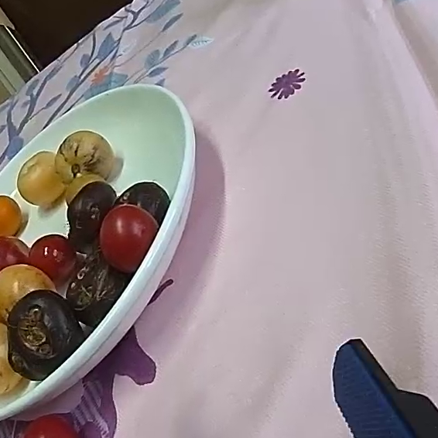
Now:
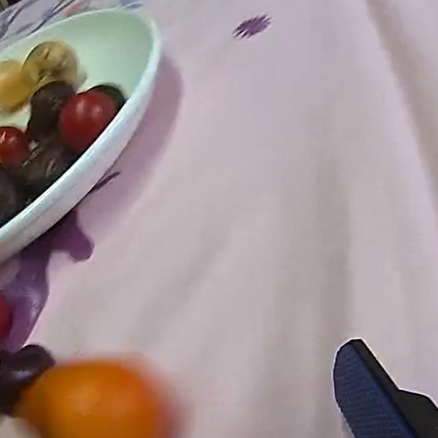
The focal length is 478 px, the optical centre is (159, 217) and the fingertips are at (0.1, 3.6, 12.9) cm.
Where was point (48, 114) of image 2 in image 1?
[88, 225]
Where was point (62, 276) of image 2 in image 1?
[128, 401]
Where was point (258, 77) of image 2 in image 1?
[302, 146]
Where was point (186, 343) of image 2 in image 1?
out of view
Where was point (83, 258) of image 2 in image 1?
[148, 381]
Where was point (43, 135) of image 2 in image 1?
[87, 245]
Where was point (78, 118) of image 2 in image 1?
[119, 238]
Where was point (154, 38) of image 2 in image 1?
[184, 119]
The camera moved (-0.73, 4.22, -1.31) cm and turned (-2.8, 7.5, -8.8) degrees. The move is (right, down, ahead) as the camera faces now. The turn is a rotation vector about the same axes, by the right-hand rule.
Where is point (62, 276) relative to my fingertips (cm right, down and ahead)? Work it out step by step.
Same point in image 1: (128, 401)
Lens distortion: too large to triangulate
Estimated depth ~ 22.6 cm
Right of the camera ~ -4.7 cm
Down from the camera ~ 2.9 cm
Offset = (right, down, depth) - fingertips = (-4.7, 2.9, 22.6) - (0.1, 3.6, 12.9) = (-4.8, -0.7, 9.7) cm
Is that point where the fingertips would close? no
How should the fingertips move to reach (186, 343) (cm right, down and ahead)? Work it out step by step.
Same point in image 1: out of view, so can't triangulate
Estimated depth ~ 17.4 cm
Right of the camera = (x - centre x) * depth / focal length = (186 - 159) * 17.4 / 478 = 1.0 cm
Down from the camera = (y - centre y) * depth / focal length = (343 - 217) * 17.4 / 478 = 4.6 cm
Offset = (right, down, depth) - fingertips = (1.0, 4.6, 17.4) - (0.1, 3.6, 12.9) = (0.9, 1.0, 4.5) cm
Is that point where the fingertips would close? no
